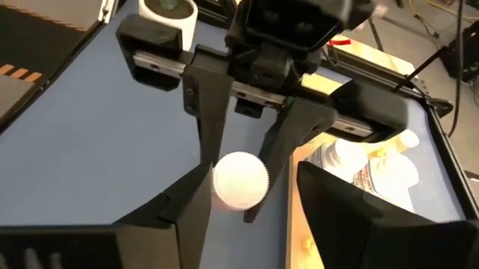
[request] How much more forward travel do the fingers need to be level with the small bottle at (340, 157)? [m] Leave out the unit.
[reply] 0.13
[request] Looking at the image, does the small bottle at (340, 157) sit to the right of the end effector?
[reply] Yep.
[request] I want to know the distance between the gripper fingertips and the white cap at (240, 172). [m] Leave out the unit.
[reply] 0.01
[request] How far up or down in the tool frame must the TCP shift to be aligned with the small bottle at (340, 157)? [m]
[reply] down by 0.06
